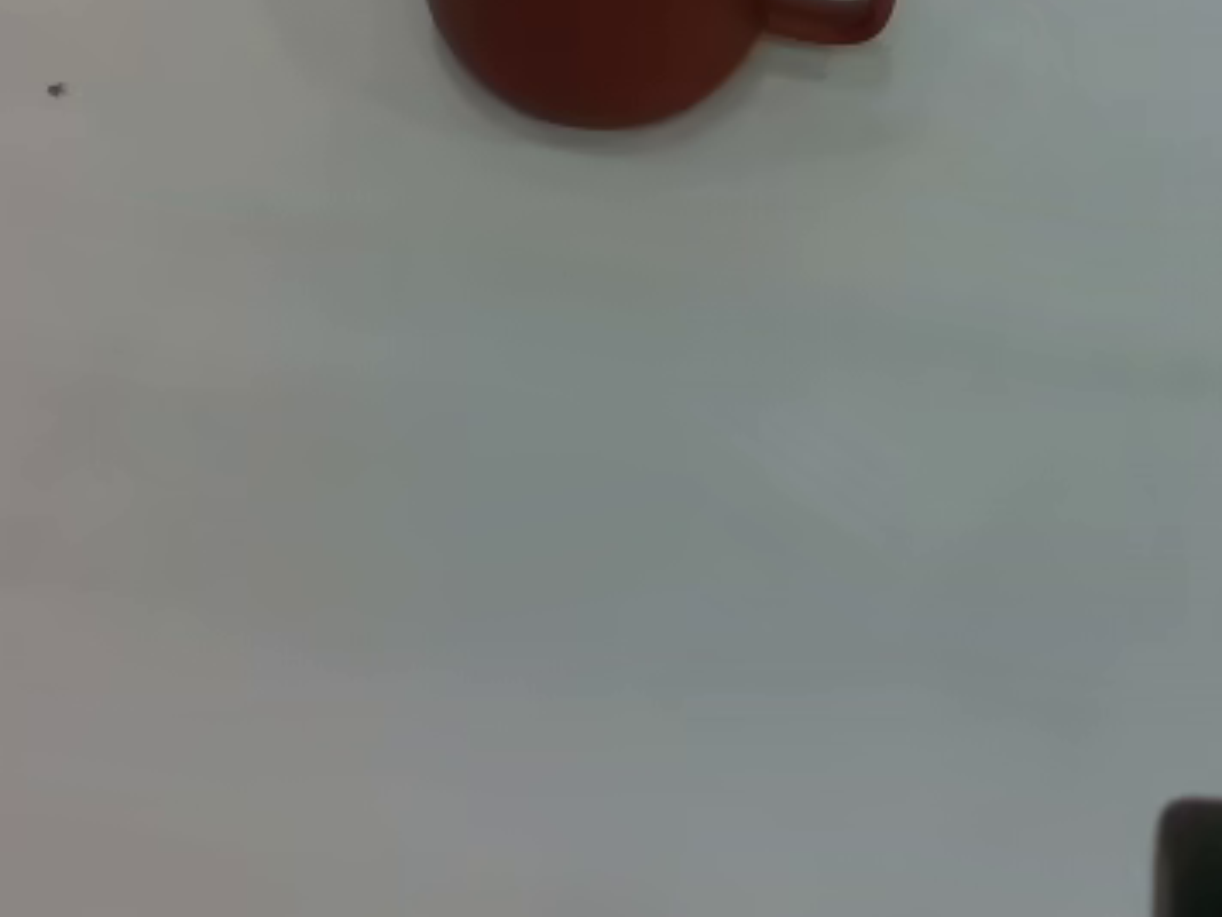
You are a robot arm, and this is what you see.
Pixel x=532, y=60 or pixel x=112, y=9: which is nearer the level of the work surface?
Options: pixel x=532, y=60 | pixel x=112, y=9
pixel x=112, y=9
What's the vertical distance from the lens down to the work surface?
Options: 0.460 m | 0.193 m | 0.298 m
0.460 m
